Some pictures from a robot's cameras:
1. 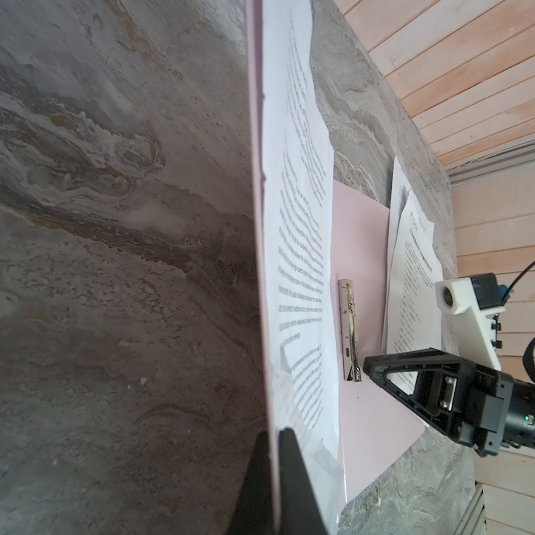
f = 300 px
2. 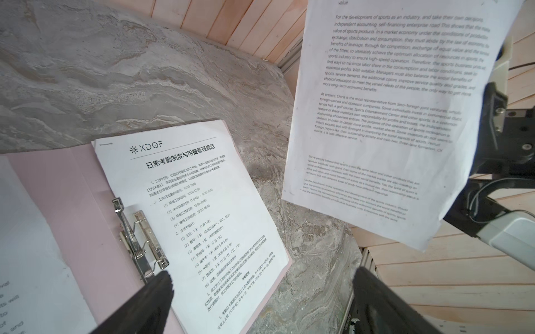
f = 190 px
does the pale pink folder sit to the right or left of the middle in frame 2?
Left
